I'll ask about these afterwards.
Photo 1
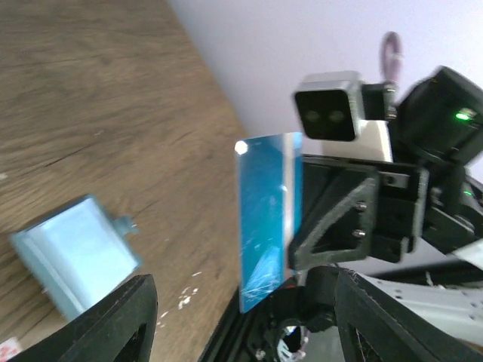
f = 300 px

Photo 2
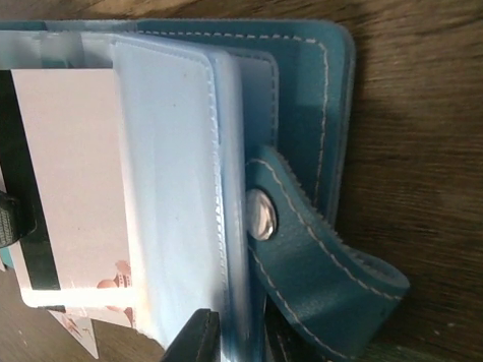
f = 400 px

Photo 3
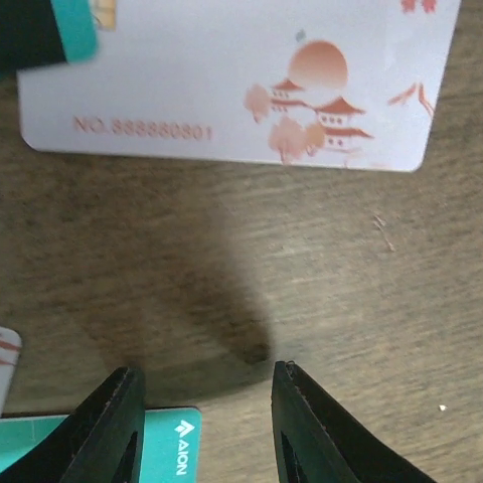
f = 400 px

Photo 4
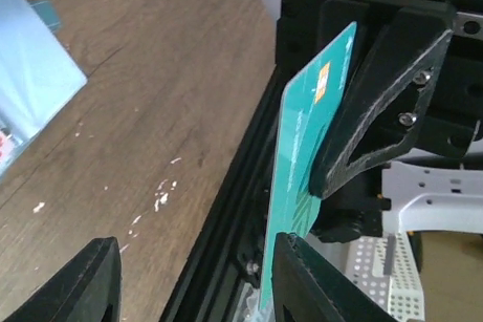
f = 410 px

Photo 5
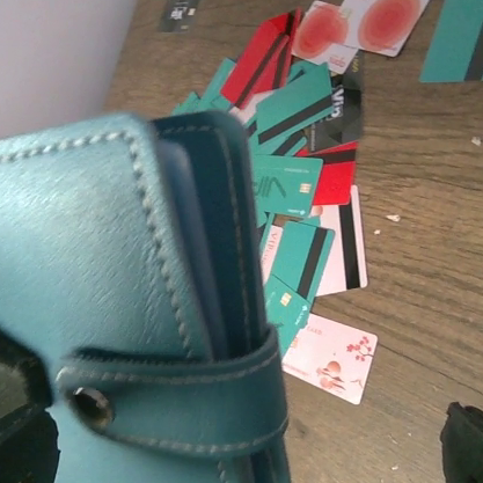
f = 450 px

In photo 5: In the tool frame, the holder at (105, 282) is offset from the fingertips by 2.6 cm to the left, 3.5 cm up and 0.1 cm forward.
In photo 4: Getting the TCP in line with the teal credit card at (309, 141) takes 3.4 cm to the right and 1.2 cm up.
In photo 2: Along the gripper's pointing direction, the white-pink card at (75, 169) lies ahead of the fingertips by 3.8 cm.
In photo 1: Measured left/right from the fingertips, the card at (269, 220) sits 1.2 cm to the right.
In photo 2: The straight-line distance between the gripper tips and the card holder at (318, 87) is 6.0 cm.
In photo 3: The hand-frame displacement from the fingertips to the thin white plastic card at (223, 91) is 0.3 cm to the right, 6.6 cm up and 1.1 cm forward.
